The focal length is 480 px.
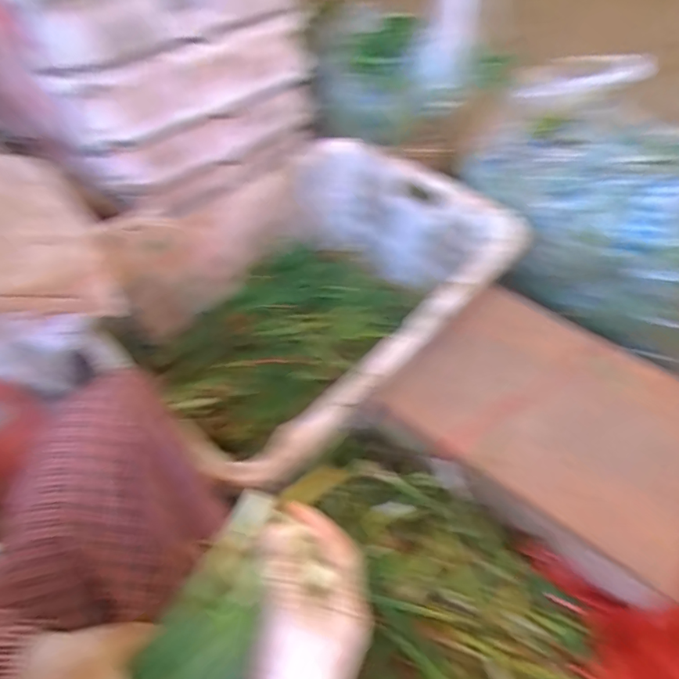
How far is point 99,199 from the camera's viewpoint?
0.778 m

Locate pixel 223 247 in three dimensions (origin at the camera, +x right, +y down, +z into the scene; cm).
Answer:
(-23.8, -18.8, 98.1)

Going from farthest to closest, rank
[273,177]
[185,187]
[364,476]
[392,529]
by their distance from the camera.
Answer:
[273,177], [185,187], [364,476], [392,529]

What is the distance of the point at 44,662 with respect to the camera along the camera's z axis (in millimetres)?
322

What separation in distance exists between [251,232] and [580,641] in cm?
87.6

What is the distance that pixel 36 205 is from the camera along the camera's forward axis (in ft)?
1.967

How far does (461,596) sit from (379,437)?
258mm

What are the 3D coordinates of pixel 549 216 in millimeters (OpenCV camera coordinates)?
(388, -227, 882)

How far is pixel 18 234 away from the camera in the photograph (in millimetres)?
598

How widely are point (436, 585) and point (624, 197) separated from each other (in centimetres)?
72.3

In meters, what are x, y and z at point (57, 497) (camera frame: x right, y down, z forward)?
(-0.275, 0.154, 0.464)

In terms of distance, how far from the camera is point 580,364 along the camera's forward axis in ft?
2.480

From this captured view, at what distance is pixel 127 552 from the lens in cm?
46.5

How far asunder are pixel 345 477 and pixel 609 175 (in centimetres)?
72.1

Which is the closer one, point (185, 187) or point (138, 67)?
point (138, 67)

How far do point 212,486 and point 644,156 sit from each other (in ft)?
2.985

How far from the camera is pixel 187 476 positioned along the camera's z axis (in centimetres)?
52.6

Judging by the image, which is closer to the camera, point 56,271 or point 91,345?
point 56,271

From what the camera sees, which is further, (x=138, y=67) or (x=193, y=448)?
(x=138, y=67)

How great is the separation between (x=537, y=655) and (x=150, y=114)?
3.009 feet

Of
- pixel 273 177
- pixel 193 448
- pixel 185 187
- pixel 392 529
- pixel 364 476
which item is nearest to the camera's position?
pixel 193 448

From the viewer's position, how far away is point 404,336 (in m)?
0.713

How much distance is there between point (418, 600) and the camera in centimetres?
57.7
